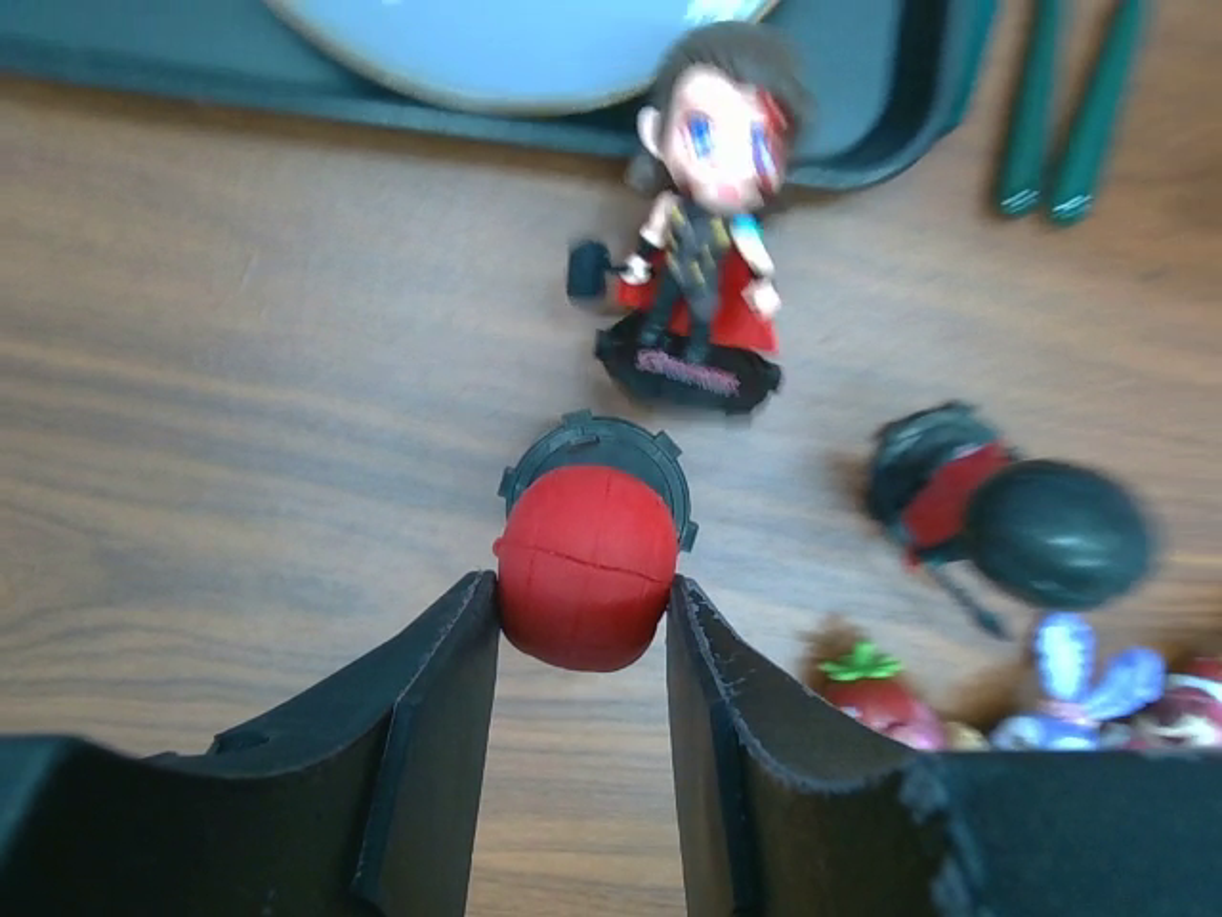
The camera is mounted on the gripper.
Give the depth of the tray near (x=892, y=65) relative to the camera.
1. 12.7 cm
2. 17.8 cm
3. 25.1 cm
3
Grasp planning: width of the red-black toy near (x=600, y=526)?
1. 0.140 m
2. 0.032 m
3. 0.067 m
2
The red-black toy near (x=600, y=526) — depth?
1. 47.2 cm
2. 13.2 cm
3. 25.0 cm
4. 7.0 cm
2
